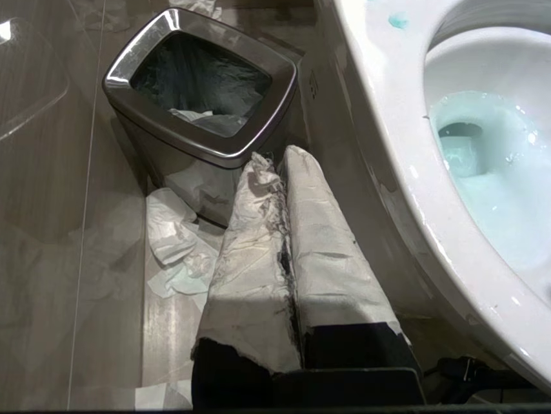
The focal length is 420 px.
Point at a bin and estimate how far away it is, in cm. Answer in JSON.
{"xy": [199, 83], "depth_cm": 68.6}
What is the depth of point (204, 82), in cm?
67.9
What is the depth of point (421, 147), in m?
0.370
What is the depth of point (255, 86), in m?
0.622
